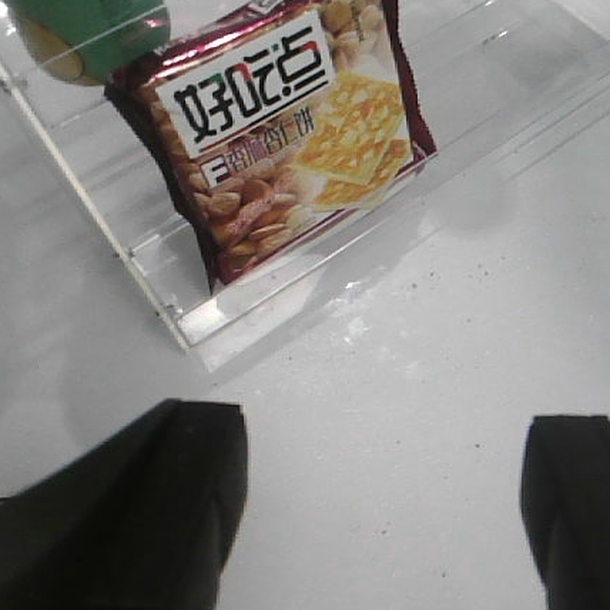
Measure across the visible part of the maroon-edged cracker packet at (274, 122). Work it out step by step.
True size ~ 13.6 cm
Endpoints: (166, 180), (404, 55)
Apparent size = sqrt((404 - 166)**2 + (180 - 55)**2) = 269 px
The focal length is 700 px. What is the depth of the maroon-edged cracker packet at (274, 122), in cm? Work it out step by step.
Depth = focal length * true size / apparent size = 700 * 13.6 / 269 = 35.4 cm
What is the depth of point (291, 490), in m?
0.329
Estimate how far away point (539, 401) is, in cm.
35.1
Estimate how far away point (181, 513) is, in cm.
8.7
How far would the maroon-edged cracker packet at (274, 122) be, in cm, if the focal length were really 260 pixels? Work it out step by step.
Depth = focal length * true size / apparent size = 260 * 13.6 / 269 = 13.1 cm
